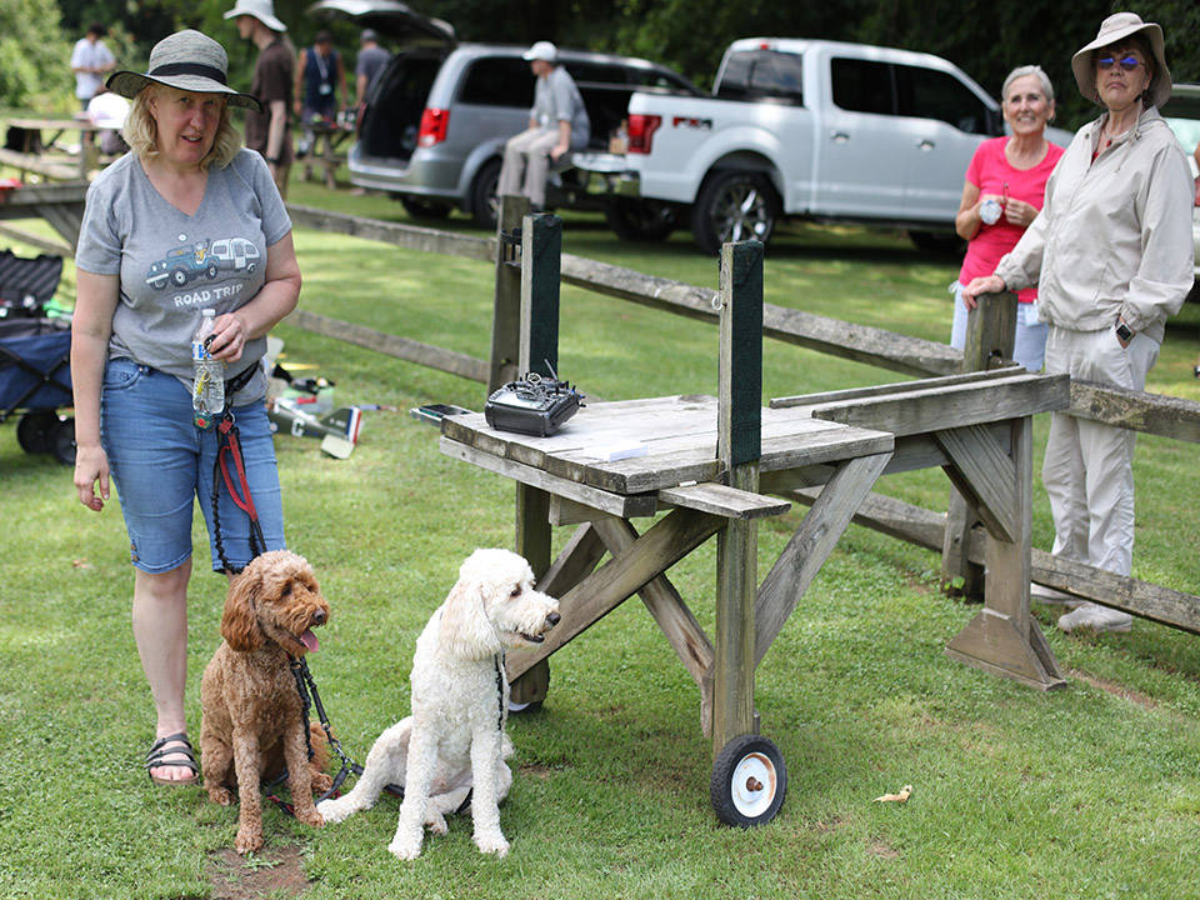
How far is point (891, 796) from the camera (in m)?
3.90
